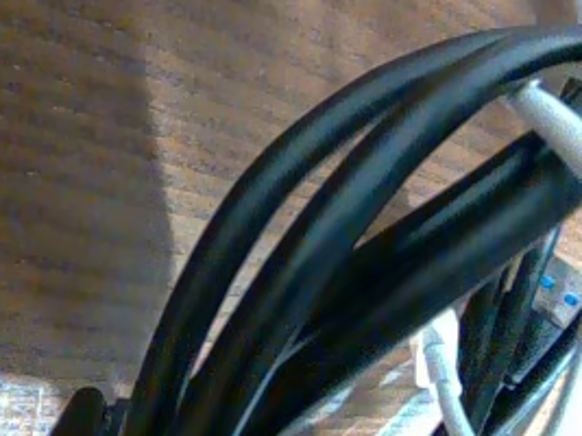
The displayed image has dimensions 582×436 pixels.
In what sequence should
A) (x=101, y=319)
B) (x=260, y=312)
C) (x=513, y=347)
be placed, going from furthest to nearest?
(x=513, y=347) → (x=101, y=319) → (x=260, y=312)

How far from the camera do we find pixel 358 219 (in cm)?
7.1

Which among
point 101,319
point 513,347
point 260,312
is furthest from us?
point 513,347

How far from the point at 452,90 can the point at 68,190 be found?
0.05 meters

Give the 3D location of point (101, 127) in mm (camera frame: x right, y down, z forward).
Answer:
(-23, -11, 85)

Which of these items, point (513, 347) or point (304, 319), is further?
point (513, 347)

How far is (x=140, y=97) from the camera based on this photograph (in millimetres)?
87

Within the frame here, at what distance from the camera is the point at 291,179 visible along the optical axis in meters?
0.08

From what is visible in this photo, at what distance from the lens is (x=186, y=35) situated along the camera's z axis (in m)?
0.09

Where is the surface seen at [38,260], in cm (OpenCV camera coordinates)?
(-3.2, 0.6, 8.8)

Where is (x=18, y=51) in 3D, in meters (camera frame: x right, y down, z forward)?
(-0.030, -0.018, 0.074)

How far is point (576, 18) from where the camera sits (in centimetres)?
14.2

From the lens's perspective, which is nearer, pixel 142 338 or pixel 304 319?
pixel 304 319

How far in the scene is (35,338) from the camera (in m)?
0.09

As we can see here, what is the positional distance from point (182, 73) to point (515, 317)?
101mm

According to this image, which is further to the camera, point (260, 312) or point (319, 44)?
point (319, 44)

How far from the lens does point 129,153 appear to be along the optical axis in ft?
0.29

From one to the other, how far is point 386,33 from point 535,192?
46mm

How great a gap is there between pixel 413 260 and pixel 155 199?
37 millimetres

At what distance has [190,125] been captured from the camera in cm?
9.4

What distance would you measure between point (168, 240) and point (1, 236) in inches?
1.02

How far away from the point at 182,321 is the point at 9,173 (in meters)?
0.03

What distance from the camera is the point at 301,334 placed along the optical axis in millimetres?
76
